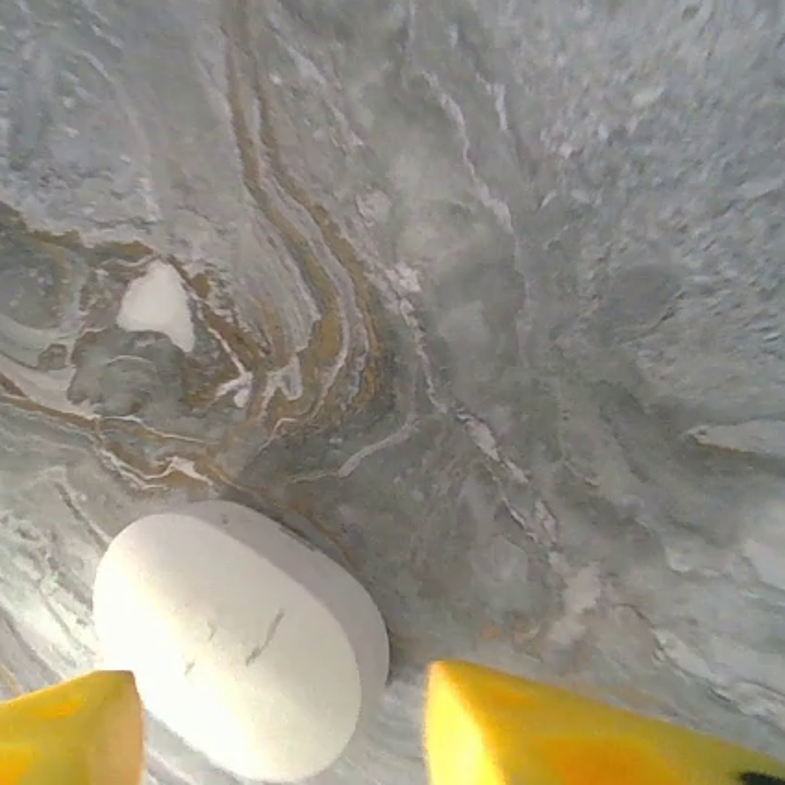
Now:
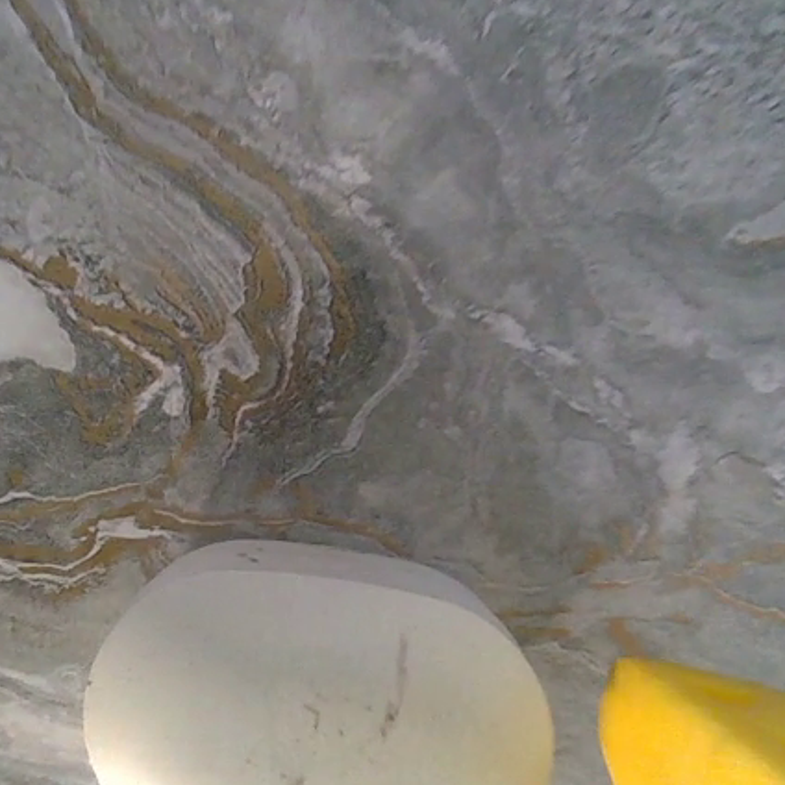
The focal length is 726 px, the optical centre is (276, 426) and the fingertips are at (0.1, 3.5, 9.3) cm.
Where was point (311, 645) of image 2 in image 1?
[225, 590]
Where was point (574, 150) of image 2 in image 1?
[582, 319]
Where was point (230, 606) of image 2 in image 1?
[192, 545]
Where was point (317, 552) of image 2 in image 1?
[281, 536]
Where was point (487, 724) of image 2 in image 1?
[312, 690]
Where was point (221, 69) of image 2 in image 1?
[344, 178]
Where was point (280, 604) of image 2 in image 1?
[219, 557]
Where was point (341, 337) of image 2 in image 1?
[362, 396]
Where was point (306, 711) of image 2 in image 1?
[208, 626]
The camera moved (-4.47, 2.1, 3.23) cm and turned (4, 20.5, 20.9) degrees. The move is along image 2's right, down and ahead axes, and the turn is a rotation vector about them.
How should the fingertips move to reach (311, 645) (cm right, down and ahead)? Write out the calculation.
Match in image 1: (225, 590)
Lens distortion: small
With the camera's turn undone = (225, 590) rotated by (-4, -20.5, -20.9) degrees = (29, 717)
Parallax in x = 29 - 311 = -282 px
Pixels from centre = 29 - 276 = -247 px
Depth = (focal length * move right - pixels from centre * move ahead) / parallax = (726 * (-4.47) - (-247) * 3.23) / (-282) = (-3245.22 - (-797.81)) / (-282) = -2447.41 / (-282) = 8.7 cm
Right of the camera = (x - centre x) * depth / focal length = (311 - 276) * 8.7 / 726 = 0.4 cm
Down from the camera = (y - centre y) * depth / focal length = (645 - 426) * 8.7 / 726 = 2.6 cm
From the fingertips = (right, down, depth) - fingertips = (0.4, 2.6, 8.7) - (0.1, 3.5, 9.3) = (0.3, -0.9, -0.6) cm
Between the fingers? maybe
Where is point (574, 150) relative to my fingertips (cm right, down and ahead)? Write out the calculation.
Match in image 1: (582, 319)
Lens distortion: small
With the camera's turn undone = (582, 319) rotated by (-4, -20.5, -20.9) degrees = (266, 326)
Parallax in x = 266 - 574 = -308 px
Pixels from centre = 266 - 276 = -10 px
Depth = (focal length * move right - pixels from centre * move ahead) / parallax = (726 * (-4.47) - (-10) * 3.23) / (-308) = (-3245.22 - (-32.3)) / (-308) = -3212.92 / (-308) = 10.4 cm
Right of the camera = (x - centre x) * depth / focal length = (574 - 276) * 10.4 / 726 = 4.3 cm
Down from the camera = (y - centre y) * depth / focal length = (150 - 426) * 10.4 / 726 = -4.0 cm
From the fingertips = (right, down, depth) - fingertips = (4.3, -4.0, 10.4) - (0.1, 3.5, 9.3) = (4.2, -7.5, 1.1) cm
Between the fingers? no
